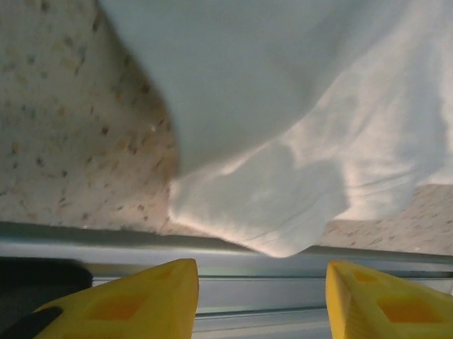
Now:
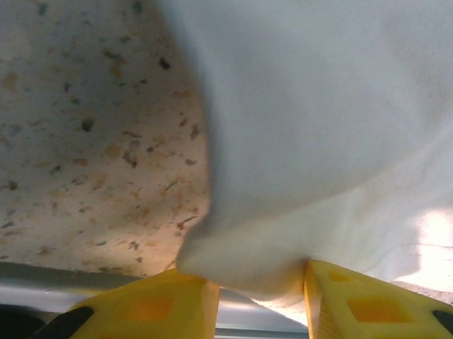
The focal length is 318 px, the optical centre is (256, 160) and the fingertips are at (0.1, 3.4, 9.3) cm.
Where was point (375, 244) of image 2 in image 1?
[306, 192]
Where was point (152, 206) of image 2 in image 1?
[149, 178]
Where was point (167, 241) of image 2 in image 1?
[161, 202]
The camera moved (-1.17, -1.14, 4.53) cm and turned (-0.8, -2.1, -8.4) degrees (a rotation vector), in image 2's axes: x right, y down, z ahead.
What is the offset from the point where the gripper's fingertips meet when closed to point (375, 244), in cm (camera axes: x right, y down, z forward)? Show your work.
In image 1: (306, 192)
Lens distortion: small
Corrected for the turn = (306, 192) rotated by (0.8, 2.1, 8.4) degrees = (313, 196)
Shift in x = 313 - 375 = -62 px
Pixels from centre = 313 - 256 = 57 px
Depth = (focal length * move right - pixels from centre * move ahead) / shift = (318 * (-1.17) - 57 * 4.53) / (-62) = (-372.06 - 258.21) / (-62) = -630.27 / (-62) = 10.2 cm
Right of the camera = (x - centre x) * depth / focal length = (375 - 256) * 10.2 / 318 = 3.8 cm
Down from the camera = (y - centre y) * depth / focal length = (244 - 160) * 10.2 / 318 = 2.7 cm
From the fingertips = (right, down, depth) - fingertips = (3.8, 2.7, 10.2) - (0.1, 3.4, 9.3) = (3.7, -0.7, 0.9) cm
Between the fingers? maybe
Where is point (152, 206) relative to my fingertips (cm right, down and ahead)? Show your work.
In image 1: (149, 178)
Lens distortion: small
Corrected for the turn = (149, 178) rotated by (0.8, 2.1, 8.4) degrees = (161, 159)
Shift in y = 159 - 206 = -47 px
Pixels from centre = 159 - 160 = -1 px
Depth = (focal length * move down - pixels from centre * move ahead) / shift = (318 * (-1.14) - (-1) * 4.53) / (-47) = (-362.52 - (-4.53)) / (-47) = -357.99 / (-47) = 7.6 cm
Right of the camera = (x - centre x) * depth / focal length = (152 - 256) * 7.6 / 318 = -2.5 cm
Down from the camera = (y - centre y) * depth / focal length = (206 - 160) * 7.6 / 318 = 1.1 cm
From the fingertips = (right, down, depth) - fingertips = (-2.5, 1.1, 7.6) - (0.1, 3.4, 9.3) = (-2.6, -2.3, -1.7) cm
Between the fingers? no
